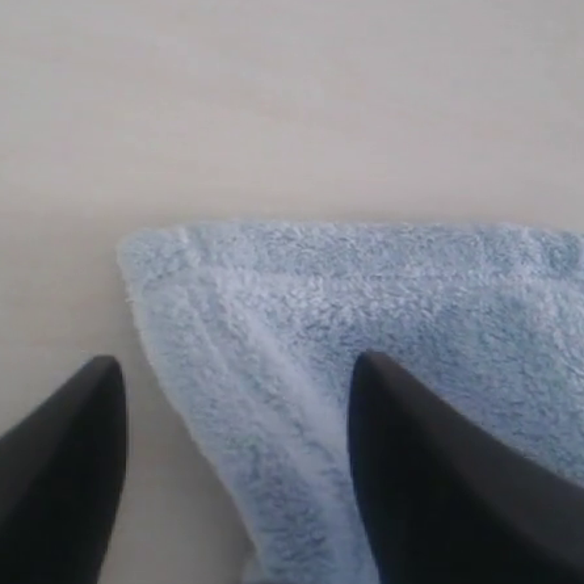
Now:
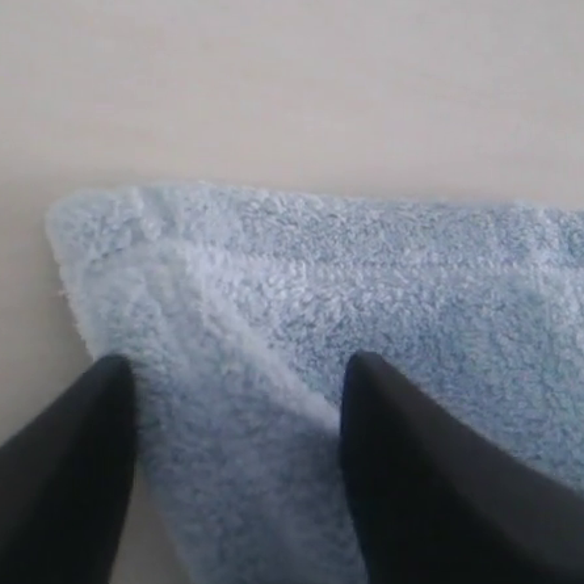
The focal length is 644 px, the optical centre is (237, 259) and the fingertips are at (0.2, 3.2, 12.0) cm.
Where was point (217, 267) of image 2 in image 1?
[246, 284]
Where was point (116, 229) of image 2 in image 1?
[167, 257]
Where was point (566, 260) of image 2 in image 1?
[548, 272]
